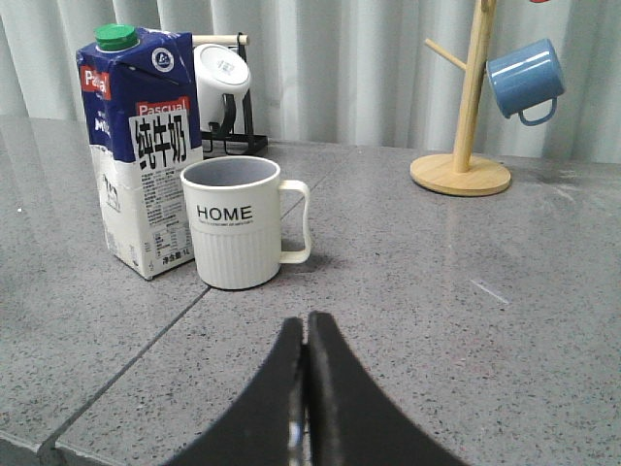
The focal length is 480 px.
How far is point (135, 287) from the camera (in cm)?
41.8
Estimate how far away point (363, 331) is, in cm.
35.6
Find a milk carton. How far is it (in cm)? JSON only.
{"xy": [137, 72], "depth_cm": 35.9}
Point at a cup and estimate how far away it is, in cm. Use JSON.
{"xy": [231, 193], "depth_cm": 36.7}
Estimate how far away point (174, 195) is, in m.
0.42
